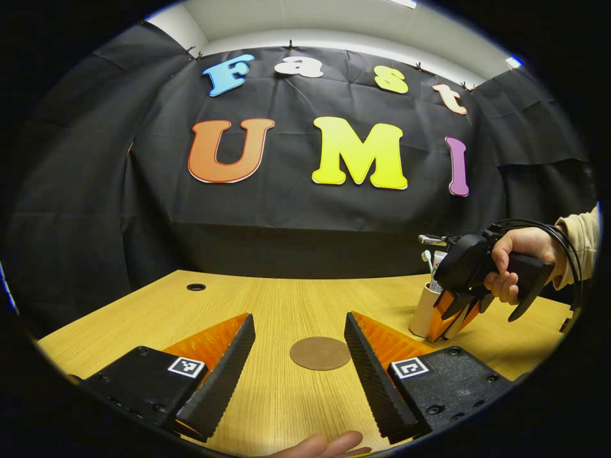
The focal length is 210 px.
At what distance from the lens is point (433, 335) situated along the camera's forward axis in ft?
0.750

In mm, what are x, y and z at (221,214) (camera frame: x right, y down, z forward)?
(-262, -54, 592)

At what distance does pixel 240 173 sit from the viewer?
0.604 metres

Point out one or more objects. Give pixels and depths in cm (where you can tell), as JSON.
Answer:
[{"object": "beige cup", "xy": [422, 310], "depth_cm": 27.6}, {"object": "wooden desk", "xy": [282, 299], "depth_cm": 44.9}, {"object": "toothbrush", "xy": [427, 257]}, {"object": "round brown coaster", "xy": [321, 353], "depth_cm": 24.1}]

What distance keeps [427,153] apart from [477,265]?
70.8 cm

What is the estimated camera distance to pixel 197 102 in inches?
22.50

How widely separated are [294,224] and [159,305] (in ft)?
1.513

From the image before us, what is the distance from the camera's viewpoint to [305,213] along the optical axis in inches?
24.96

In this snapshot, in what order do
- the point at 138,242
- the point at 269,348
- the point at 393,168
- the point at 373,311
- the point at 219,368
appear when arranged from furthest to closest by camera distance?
the point at 393,168, the point at 138,242, the point at 373,311, the point at 269,348, the point at 219,368

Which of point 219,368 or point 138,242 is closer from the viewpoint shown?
point 219,368

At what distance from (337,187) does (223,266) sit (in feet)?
1.549

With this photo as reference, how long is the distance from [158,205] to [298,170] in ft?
1.601

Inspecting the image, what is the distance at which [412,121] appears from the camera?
690 mm

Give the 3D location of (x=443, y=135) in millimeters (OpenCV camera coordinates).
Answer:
(655, -506, 688)

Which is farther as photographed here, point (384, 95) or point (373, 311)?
point (384, 95)

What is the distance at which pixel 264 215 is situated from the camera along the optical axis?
61.4cm

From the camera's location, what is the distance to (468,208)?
0.695 m

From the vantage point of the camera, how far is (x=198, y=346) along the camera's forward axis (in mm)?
84
